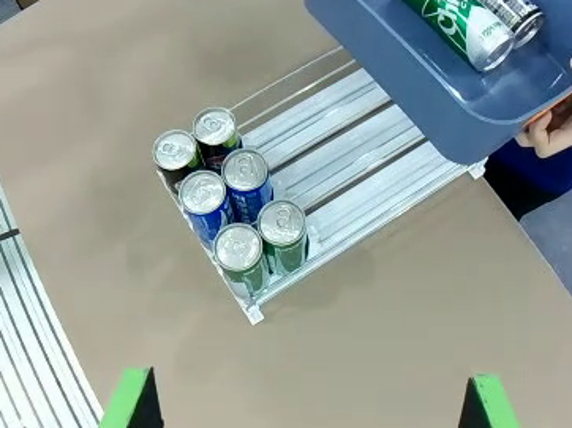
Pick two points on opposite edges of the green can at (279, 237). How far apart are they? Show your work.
True size ≈ 4.4 cm
Edge pixels: (263, 240), (305, 233)
Apparent size = √((305 − 263)² + (240 − 233)²) = 43 px
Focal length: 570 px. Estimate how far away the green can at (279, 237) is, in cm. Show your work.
Depth = focal length × true size / apparent size = 570 × 4.4 / 43 = 58.3 cm
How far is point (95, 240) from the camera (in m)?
0.74
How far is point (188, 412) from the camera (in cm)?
66.6
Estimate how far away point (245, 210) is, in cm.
65.5
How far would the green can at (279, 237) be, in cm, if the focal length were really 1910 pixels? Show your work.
Depth = focal length × true size / apparent size = 1910 × 4.4 / 43 = 195.4 cm
